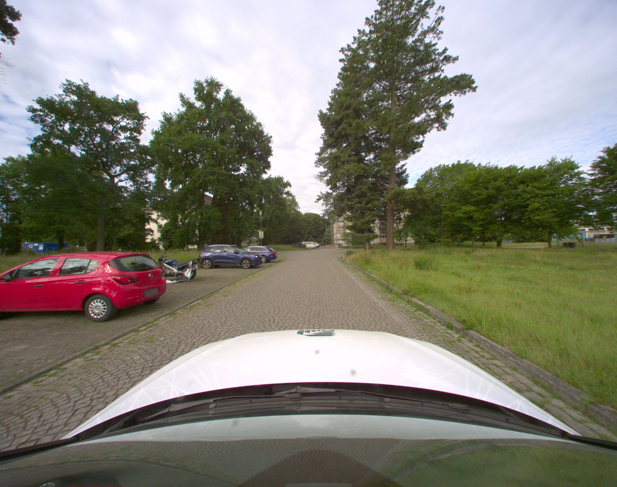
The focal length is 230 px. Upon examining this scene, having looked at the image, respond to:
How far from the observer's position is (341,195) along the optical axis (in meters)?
27.4

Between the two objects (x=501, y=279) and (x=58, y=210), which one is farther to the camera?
(x=58, y=210)

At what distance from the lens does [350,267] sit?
15.8m

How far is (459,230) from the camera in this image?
34.7 metres

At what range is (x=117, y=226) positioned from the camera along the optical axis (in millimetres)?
30575

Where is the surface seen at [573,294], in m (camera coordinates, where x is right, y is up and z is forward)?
(6.57, -1.31, 5.82)

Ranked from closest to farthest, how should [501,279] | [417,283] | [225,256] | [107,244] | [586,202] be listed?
1. [417,283]
2. [501,279]
3. [225,256]
4. [586,202]
5. [107,244]

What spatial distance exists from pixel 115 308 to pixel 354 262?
45.2 ft

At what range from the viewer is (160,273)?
6323 millimetres

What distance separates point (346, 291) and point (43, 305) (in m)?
7.35

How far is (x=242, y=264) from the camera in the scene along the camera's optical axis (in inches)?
598

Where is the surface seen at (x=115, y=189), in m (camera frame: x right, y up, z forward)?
(-23.15, 6.08, 27.14)

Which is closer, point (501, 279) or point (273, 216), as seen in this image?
point (501, 279)

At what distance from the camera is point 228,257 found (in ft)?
50.1

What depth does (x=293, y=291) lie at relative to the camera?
290 inches

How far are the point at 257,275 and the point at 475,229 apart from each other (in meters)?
28.5

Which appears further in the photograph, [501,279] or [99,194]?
[99,194]

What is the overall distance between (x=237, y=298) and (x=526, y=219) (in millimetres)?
36939

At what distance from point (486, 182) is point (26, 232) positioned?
67.9 m

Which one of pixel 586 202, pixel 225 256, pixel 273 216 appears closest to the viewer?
pixel 225 256

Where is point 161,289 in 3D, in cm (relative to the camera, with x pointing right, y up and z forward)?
(-404, -124, 618)

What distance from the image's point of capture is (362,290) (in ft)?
25.4

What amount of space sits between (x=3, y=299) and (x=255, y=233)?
6330 cm
